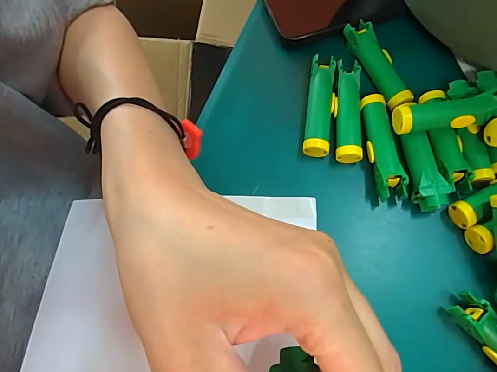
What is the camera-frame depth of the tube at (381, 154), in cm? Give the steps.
Edge pixels: (372, 94), (398, 200)
Actual size parallel to the image plane ≈ 8.2 cm
Size in pixels = √((398 - 372)² + (200 - 94)²) = 109 px
Focal length ≈ 340 px
Depth = focal length × actual size / size in pixels = 340 × 8.2 / 109 = 25.6 cm
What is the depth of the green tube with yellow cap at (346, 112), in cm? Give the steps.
Edge pixels: (341, 60), (341, 163)
Actual size parallel to the image plane ≈ 8.0 cm
Size in pixels = 163 - 60 = 103 px
Depth = focal length × actual size / size in pixels = 340 × 8.0 / 103 = 26.4 cm
